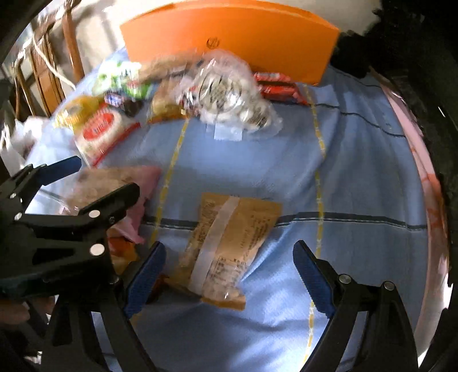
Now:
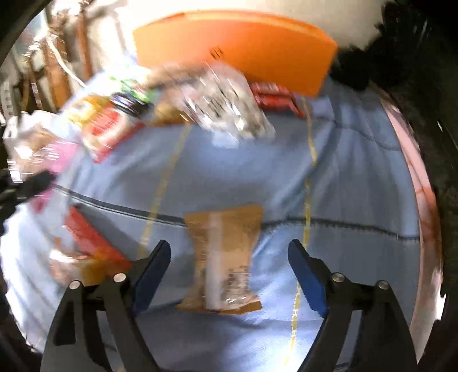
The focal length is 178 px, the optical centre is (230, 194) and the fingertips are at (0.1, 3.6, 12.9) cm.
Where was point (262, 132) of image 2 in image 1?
[267, 123]
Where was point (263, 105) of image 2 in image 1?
[266, 94]
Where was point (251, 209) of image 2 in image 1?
[264, 204]
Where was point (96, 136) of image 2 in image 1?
[89, 140]
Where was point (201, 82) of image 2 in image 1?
[199, 73]
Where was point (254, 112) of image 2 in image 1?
[258, 102]
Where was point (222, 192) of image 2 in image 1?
[229, 190]
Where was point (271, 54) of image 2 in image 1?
[271, 42]
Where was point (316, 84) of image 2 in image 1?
[318, 71]
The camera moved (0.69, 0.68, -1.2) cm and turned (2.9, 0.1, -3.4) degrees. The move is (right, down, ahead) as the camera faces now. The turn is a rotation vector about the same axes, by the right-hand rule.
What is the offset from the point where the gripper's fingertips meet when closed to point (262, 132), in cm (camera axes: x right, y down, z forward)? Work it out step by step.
Same point in image 1: (267, 123)
Lens distortion: small
With the camera's turn undone = (267, 123) rotated by (-2.9, -0.1, 3.4) degrees = (270, 136)
Parallax in x = 270 - 262 = 8 px, too small to triangulate
Estimated depth: about 17.1 cm
Right of the camera: about 3.3 cm
Down from the camera: about -6.3 cm
From the fingertips = (right, down, depth) - fingertips = (3.3, -6.3, 17.1) - (0.1, 3.6, 12.9) = (3.2, -9.9, 4.2) cm
Would closing now pinch that exact spot? no
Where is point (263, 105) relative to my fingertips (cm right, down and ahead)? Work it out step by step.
Same point in image 1: (266, 94)
Lens distortion: too large to triangulate
Estimated depth: about 20.5 cm
Right of the camera: about 4.3 cm
Down from the camera: about -11.5 cm
From the fingertips = (right, down, depth) - fingertips = (4.3, -11.5, 20.5) - (0.1, 3.6, 12.9) = (4.2, -15.1, 7.6) cm
Would closing now pinch that exact spot? no
